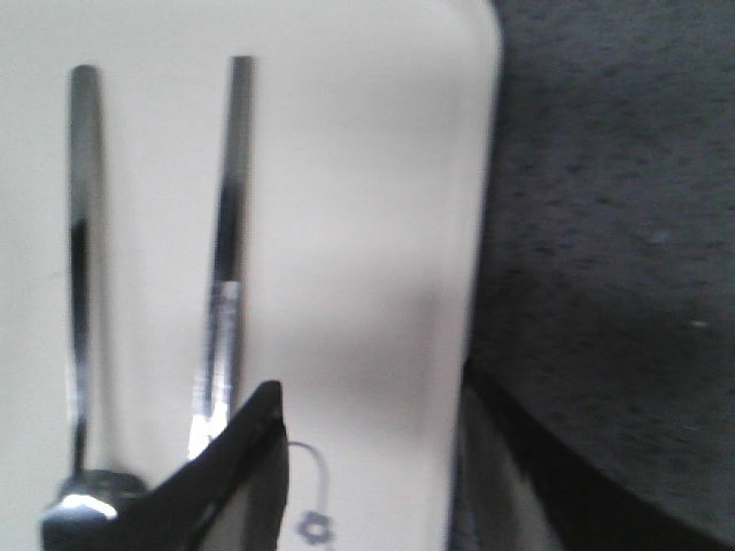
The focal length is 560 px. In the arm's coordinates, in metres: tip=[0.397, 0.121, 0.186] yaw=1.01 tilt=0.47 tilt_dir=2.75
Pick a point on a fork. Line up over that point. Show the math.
Fork: pixel (80, 253)
Going straight down, the gripper lands at: (394, 380)
Gap right in the picture: about -0.104 m
Gap up in the picture: about 0.045 m
Picture right, in the arm's axes = (cos(yaw), sin(yaw)) = (cos(1.01), sin(1.01)) = (0.532, 0.847)
Picture up, in the arm's axes = (-sin(yaw), cos(yaw)) = (-0.847, 0.532)
Move = gap right * picture right + gap up * picture up = -0.104 * (0.532, 0.847) + 0.045 * (-0.847, 0.532) = (-0.093, -0.064) m
Goal = tip + move = (0.397, 0.121) + (-0.093, -0.064) = (0.304, 0.057) m
Distance to move = sqrt((-0.093)^2 + (-0.064)^2) = 0.113 m
Already lined up (within 0.02 m)? 0.113 >= 0.02, so no
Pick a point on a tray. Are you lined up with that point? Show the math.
Tray: pixel (368, 172)
Going straight down, the gripper lands at: (394, 380)
Gap right in the picture: about -0.007 m
Gap up in the picture: about 0.069 m
Picture right, in the arm's axes = (cos(yaw), sin(yaw)) = (cos(1.01), sin(1.01)) = (0.532, 0.847)
Picture up, in the arm's axes = (-sin(yaw), cos(yaw)) = (-0.847, 0.532)
Move = gap right * picture right + gap up * picture up = -0.007 * (0.532, 0.847) + 0.069 * (-0.847, 0.532) = (-0.062, 0.031) m
Goal = tip + move = (0.397, 0.121) + (-0.062, 0.031) = (0.335, 0.152) m
Distance to move = sqrt((-0.062)^2 + 0.031^2) = 0.069 m
Lined up (within 0.02 m)? 0.069 >= 0.02, so no
